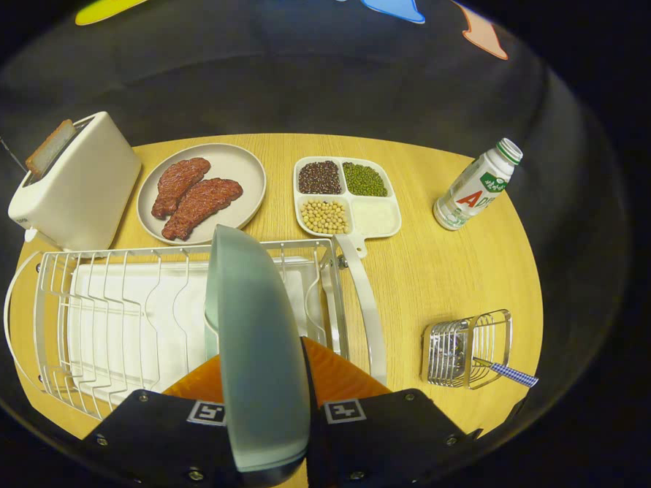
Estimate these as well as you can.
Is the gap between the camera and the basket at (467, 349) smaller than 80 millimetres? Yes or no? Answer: no
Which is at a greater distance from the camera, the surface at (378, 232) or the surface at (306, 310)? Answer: surface at (378, 232)
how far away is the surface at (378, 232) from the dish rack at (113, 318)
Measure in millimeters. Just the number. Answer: 387
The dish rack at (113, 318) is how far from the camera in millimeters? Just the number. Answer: 203
